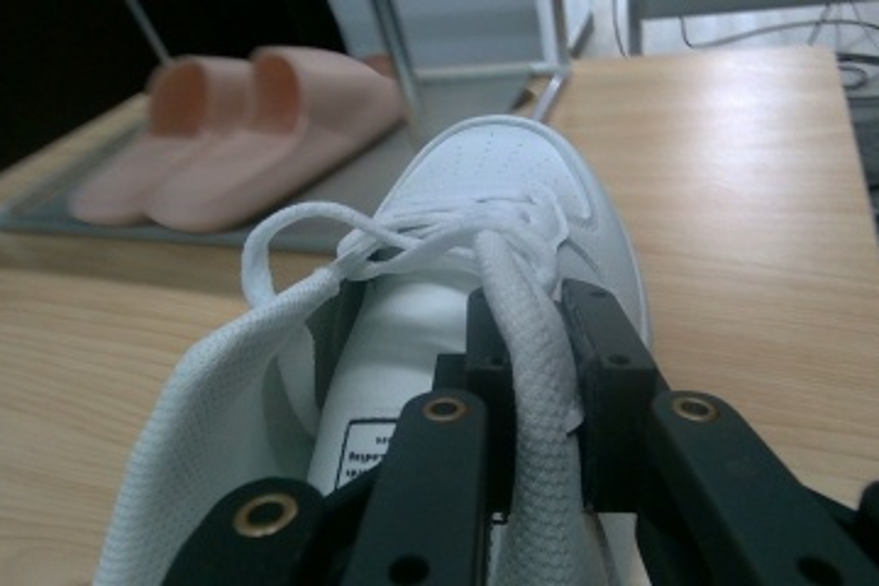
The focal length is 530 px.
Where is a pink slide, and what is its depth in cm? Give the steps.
Location: (196, 86)
Edge pixels: (75, 217), (238, 59)
Span in the image = sqrt((238 - 75)^2 + (217 - 59)^2) = 227 px
Actual span ≈ 18.4 cm
Depth = focal length * actual span / span in the image = 530 * 18.4 / 227 = 43.0 cm
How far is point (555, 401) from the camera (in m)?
0.09
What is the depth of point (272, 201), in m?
0.38
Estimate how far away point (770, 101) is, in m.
0.37
